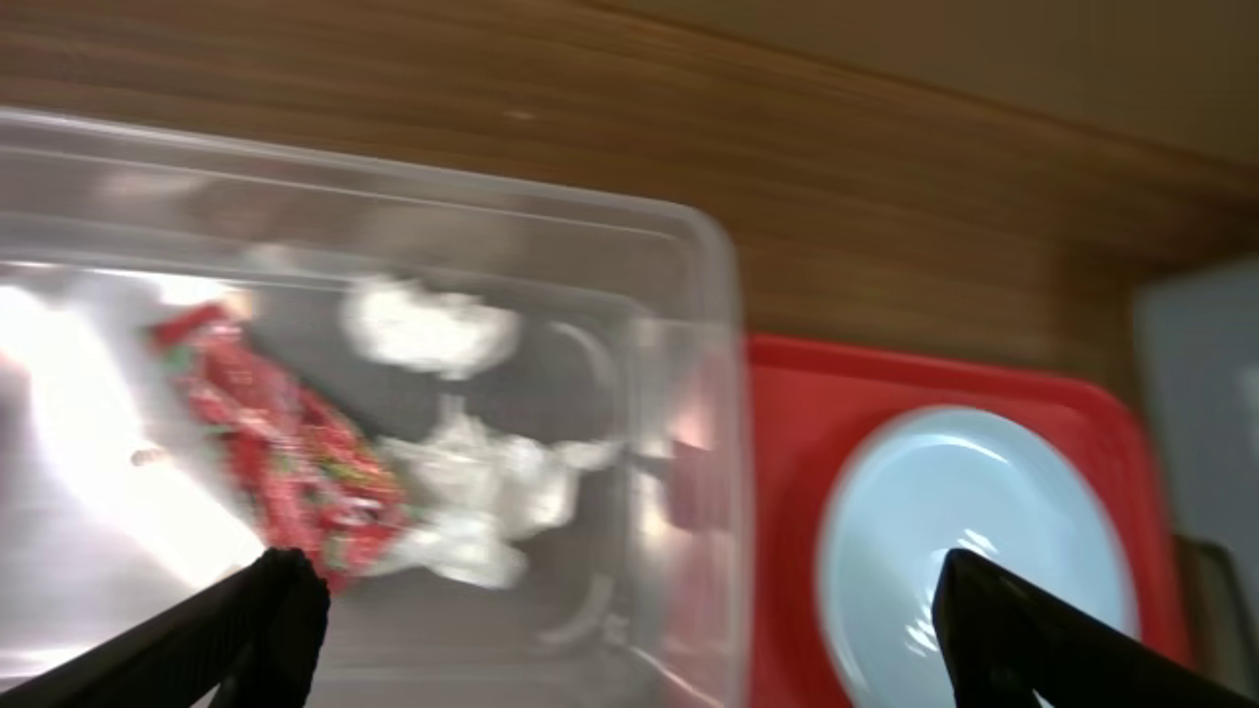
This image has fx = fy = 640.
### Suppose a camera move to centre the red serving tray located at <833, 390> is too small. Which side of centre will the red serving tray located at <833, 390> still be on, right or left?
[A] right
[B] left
[A]

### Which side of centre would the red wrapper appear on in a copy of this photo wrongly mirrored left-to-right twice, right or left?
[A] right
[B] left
[B]

